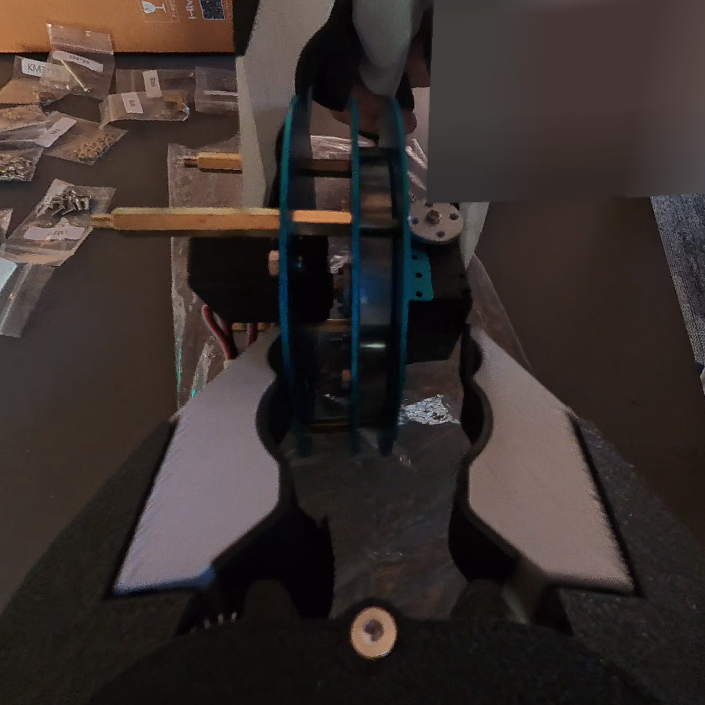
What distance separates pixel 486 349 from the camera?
11.5 centimetres

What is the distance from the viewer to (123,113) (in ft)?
0.97

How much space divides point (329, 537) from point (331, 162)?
5.41 inches

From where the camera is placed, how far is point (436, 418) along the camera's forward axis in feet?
0.64

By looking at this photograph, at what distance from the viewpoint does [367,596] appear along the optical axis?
0.15 metres

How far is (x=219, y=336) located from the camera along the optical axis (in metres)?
0.17

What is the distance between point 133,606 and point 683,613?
0.08 m

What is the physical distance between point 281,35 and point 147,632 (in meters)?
0.17

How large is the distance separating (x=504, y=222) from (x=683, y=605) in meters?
0.25

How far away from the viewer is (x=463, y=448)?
0.612 feet

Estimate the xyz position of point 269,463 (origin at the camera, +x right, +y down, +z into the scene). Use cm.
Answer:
(-1.6, 2.2, 8.1)

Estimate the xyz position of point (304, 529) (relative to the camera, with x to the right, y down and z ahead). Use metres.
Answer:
(-0.018, 0.071, 0.166)

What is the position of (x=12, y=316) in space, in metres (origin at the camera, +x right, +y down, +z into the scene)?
(-0.163, -0.017, 0.213)

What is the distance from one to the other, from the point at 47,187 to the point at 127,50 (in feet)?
0.52

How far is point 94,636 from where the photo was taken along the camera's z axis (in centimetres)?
5.6

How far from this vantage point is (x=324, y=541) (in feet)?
0.54

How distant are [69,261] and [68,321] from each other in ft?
0.13

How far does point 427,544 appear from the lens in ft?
0.54
